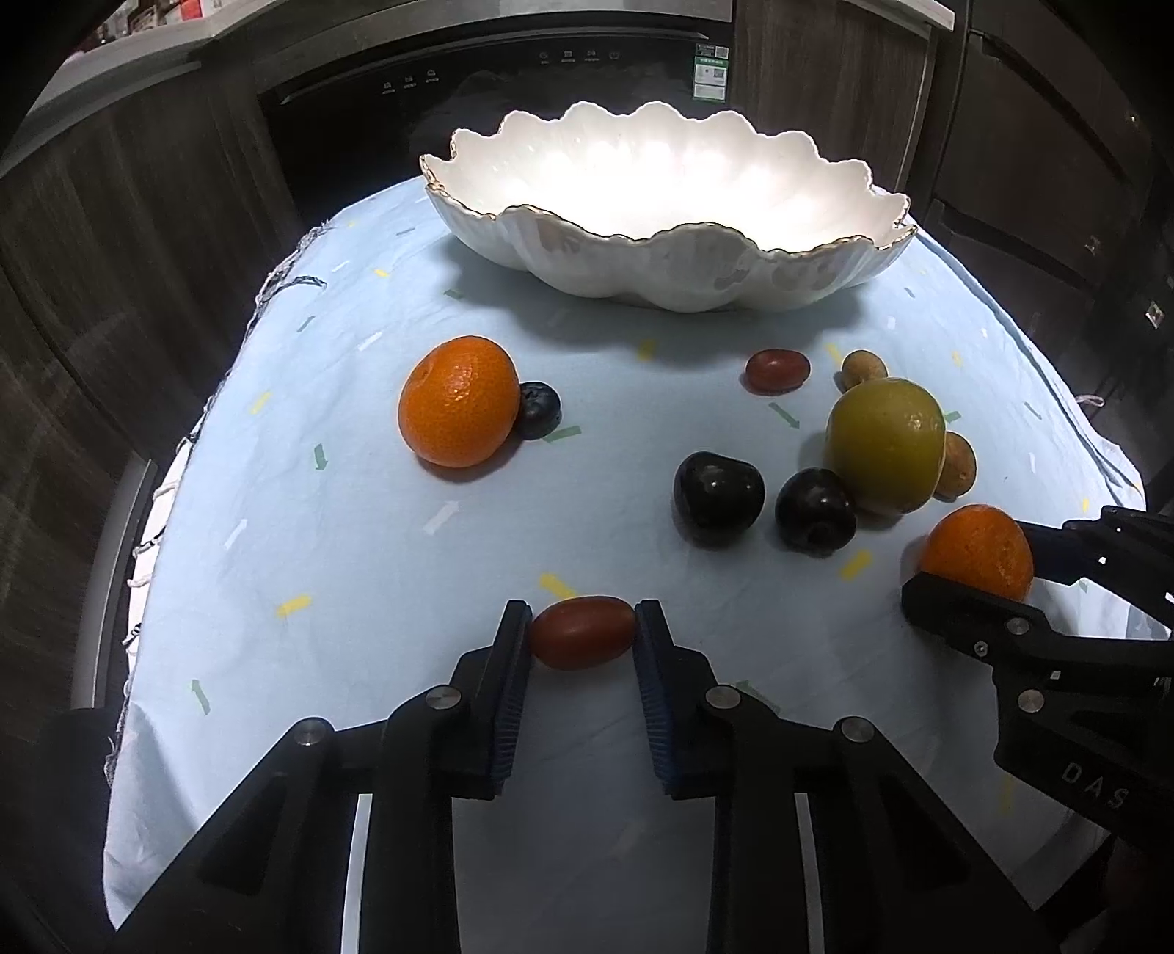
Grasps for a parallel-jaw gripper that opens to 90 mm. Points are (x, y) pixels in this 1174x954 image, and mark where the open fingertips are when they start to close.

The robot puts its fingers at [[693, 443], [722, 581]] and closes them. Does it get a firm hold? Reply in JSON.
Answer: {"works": true}

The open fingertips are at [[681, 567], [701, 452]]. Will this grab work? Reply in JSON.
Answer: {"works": true}

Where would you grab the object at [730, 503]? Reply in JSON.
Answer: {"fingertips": [[667, 431], [761, 594]]}

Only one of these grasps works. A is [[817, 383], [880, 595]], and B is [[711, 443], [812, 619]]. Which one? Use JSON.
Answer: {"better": "A", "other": "slips"}

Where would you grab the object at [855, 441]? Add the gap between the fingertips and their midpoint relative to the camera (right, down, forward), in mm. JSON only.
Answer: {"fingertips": [[740, 444], [942, 477]], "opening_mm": 89, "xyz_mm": [97, -14, 138]}

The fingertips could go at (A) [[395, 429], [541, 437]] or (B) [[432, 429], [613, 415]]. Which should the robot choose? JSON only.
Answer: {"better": "A", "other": "finger_hits_object"}

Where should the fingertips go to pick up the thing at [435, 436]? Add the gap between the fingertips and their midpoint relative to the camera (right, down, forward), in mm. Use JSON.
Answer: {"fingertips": [[373, 427], [575, 413]], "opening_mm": 78, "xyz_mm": [-41, -30, 159]}

